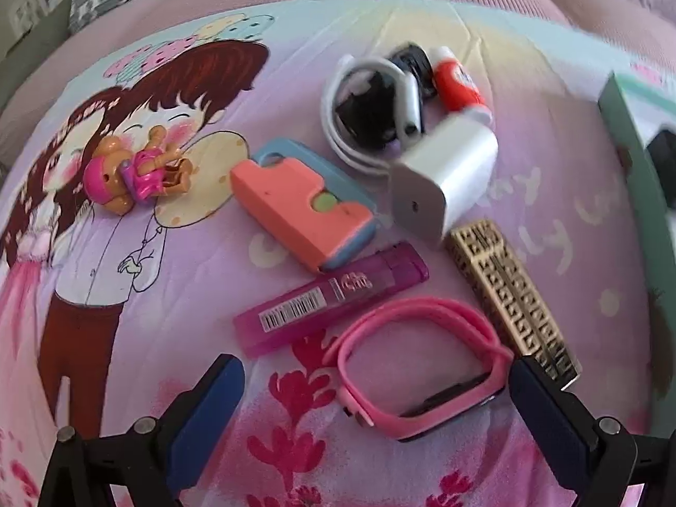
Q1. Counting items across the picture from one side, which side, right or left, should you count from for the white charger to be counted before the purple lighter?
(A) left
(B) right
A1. (B)

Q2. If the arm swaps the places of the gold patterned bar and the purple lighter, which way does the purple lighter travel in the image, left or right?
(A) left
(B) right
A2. (B)

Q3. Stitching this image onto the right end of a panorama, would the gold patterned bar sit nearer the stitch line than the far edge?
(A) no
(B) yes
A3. (A)

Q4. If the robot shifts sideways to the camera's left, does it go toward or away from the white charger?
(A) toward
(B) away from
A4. (B)

